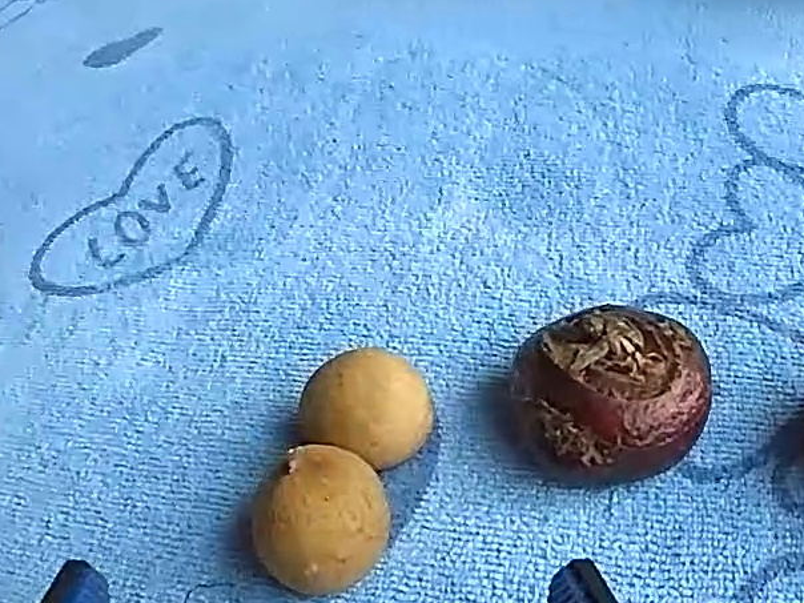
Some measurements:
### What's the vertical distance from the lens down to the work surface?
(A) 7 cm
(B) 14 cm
B

